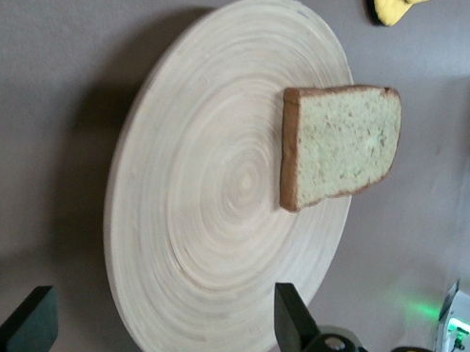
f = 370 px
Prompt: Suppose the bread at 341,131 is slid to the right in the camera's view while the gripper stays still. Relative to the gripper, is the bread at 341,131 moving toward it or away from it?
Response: Away from it

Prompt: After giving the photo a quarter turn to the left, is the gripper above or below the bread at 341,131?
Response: Below

